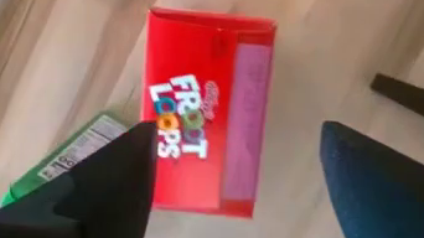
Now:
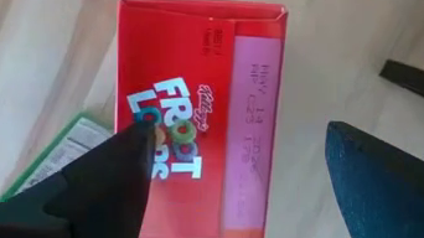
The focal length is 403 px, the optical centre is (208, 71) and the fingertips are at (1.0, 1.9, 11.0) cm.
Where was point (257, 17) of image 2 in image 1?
[254, 29]
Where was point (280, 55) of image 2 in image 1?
[270, 59]
